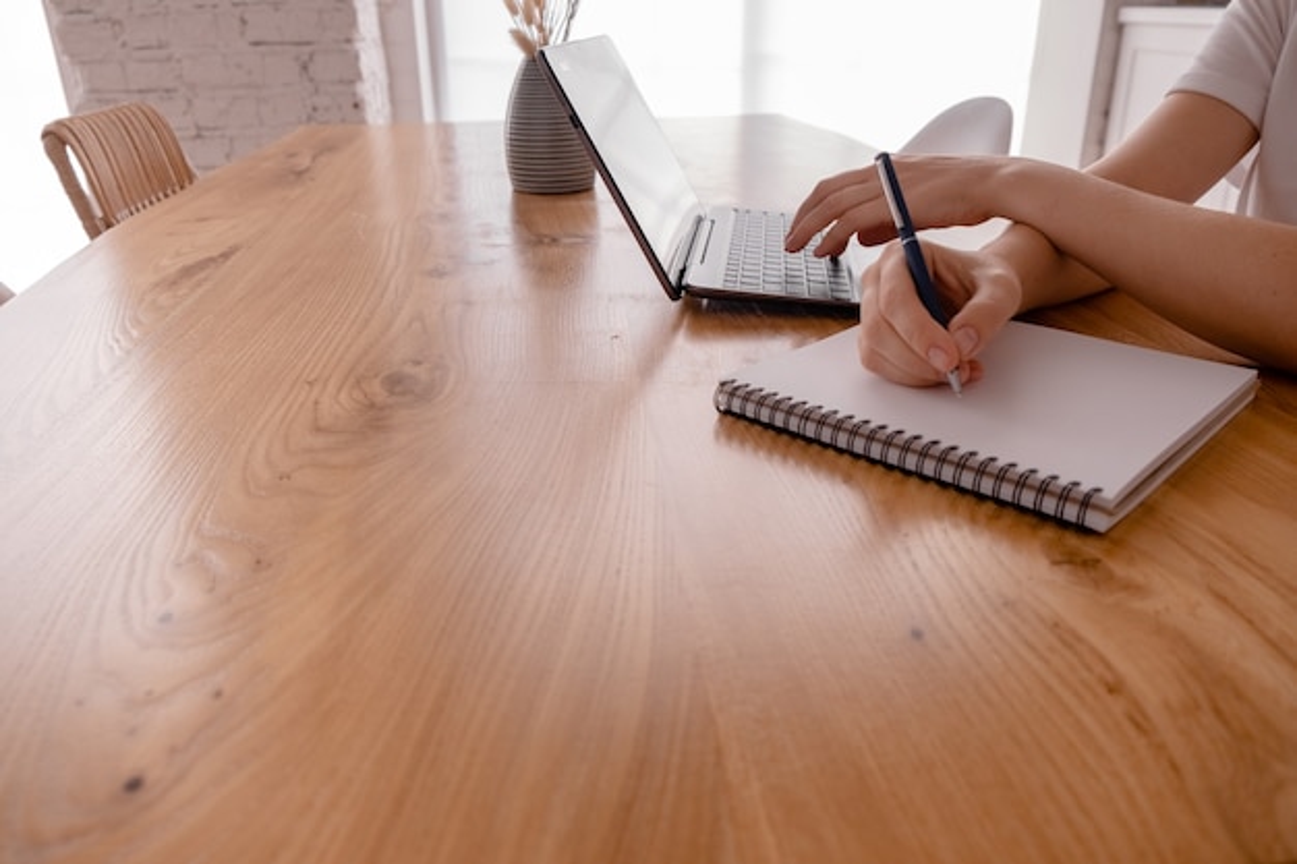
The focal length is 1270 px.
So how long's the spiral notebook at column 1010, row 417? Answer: About 218 mm
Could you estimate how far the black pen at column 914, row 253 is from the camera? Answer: About 567 mm
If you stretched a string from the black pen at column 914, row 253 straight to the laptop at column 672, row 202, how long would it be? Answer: About 258 mm
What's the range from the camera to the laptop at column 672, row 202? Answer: About 794 mm
